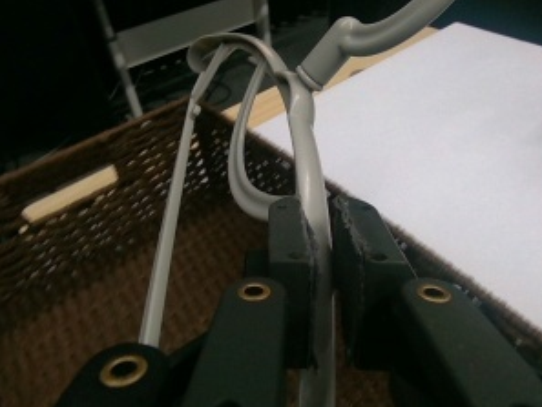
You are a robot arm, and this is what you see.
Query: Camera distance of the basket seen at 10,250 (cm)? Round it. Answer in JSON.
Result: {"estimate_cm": 33}
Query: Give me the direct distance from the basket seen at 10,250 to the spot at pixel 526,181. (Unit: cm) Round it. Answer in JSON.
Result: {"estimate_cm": 52}
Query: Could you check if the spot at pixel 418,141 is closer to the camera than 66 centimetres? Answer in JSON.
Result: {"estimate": true}
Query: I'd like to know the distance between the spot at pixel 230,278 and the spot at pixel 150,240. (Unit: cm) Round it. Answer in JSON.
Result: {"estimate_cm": 10}
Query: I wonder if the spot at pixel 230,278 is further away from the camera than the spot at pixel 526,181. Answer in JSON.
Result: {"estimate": false}
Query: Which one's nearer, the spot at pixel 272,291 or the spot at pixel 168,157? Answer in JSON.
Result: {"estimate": "spot at pixel 272,291"}
